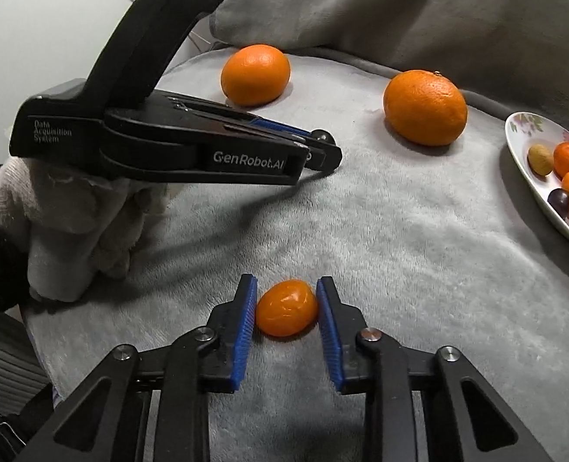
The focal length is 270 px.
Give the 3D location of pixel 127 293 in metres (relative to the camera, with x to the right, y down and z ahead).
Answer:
(-0.091, 0.037, 0.134)

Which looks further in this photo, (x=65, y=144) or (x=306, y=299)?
(x=306, y=299)

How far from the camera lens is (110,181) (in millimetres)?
83

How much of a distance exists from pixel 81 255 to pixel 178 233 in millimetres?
63

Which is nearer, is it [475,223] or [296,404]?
[296,404]

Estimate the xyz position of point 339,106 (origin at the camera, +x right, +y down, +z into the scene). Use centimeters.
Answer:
(5.2, -11.7, 22.9)

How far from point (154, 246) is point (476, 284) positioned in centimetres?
19.0

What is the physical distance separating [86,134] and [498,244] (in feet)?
0.701

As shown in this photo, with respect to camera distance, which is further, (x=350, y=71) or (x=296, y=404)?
(x=350, y=71)

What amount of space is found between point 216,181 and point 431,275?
4.52 inches

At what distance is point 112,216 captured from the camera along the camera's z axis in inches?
3.81

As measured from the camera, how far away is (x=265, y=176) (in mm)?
103

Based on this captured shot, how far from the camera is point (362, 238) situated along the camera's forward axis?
145mm

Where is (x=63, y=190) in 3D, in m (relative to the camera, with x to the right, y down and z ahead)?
(-0.084, -0.014, 0.075)

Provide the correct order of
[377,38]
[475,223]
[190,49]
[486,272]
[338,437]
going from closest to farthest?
[338,437] → [486,272] → [475,223] → [377,38] → [190,49]

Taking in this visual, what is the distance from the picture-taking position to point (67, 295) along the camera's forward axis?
121 mm

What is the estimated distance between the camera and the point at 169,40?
6.6 cm

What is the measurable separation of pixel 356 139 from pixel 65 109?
7.56 inches

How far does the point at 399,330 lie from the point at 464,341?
0.036 m

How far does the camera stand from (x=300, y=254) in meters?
0.142

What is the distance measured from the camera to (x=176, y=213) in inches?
6.59

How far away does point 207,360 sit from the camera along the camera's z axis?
0.072 meters

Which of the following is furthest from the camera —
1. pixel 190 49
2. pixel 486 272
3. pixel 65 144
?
pixel 190 49
